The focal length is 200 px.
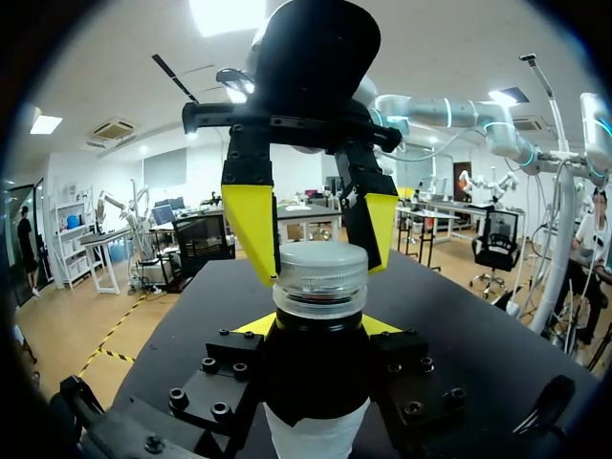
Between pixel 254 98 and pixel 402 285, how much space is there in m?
0.48

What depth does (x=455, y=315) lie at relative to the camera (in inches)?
12.00

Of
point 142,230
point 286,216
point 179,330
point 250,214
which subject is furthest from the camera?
point 142,230

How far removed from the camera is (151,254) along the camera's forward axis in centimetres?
211.4

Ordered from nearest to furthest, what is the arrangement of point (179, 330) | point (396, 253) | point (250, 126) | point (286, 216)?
point (250, 126)
point (179, 330)
point (396, 253)
point (286, 216)

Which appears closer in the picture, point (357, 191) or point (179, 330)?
point (357, 191)

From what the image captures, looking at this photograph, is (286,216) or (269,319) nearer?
(269,319)

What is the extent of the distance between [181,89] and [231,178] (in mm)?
3080

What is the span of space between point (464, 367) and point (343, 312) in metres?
0.28

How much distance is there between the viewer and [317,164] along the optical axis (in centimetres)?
427.0

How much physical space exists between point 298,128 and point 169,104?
3472 mm

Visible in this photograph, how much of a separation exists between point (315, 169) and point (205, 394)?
449.2 centimetres

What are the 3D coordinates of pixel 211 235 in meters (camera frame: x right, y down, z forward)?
(-0.973, -0.009, 1.771)

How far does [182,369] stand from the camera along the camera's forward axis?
0.647ft

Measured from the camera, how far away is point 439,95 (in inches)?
83.73

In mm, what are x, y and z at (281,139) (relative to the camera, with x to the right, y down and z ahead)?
(-20, -62, 117)

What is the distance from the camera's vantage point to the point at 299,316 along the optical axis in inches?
2.94

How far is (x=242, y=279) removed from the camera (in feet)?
1.70

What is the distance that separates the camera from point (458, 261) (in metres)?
2.67

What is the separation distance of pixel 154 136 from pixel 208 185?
68.63 inches

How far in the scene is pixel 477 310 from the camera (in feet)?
0.98

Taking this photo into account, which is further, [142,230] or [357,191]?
[142,230]

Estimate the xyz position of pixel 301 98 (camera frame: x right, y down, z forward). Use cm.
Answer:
(-0.7, -8.5, 10.3)
